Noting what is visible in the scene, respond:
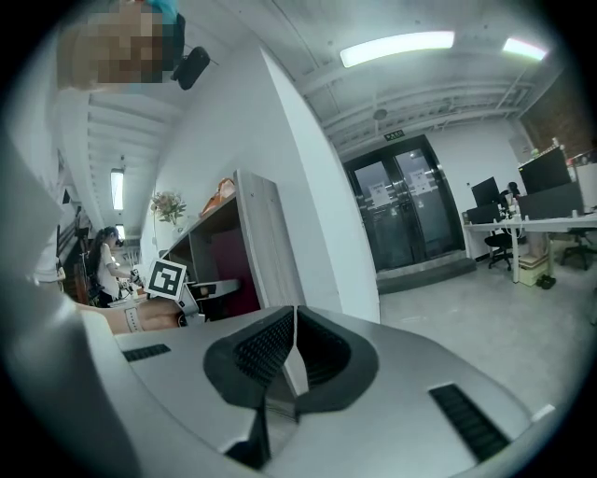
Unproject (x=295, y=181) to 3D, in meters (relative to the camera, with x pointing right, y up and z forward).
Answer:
(-0.006, 0.135, 0.330)

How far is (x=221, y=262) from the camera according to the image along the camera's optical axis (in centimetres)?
31.2

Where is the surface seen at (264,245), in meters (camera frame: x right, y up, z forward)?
(-0.062, -0.015, 0.258)

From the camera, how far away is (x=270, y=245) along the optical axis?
0.274 meters

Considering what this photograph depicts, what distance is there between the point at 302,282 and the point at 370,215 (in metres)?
2.796

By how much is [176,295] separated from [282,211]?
0.282 meters

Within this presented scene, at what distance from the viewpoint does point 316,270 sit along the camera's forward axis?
31.0cm

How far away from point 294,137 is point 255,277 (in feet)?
1.157

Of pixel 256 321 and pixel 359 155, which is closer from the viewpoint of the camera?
pixel 256 321

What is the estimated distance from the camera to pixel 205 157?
1.823 feet

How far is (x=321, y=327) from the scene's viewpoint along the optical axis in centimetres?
7.6

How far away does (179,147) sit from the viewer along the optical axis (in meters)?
0.821

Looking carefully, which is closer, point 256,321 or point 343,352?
point 343,352

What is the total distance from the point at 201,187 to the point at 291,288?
620mm

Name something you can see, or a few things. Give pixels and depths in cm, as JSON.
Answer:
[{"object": "shelf end panel", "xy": [267, 242], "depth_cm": 26.7}]

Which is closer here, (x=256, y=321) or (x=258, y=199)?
(x=256, y=321)

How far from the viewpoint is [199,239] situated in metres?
0.380

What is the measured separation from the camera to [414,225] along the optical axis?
87.42 inches
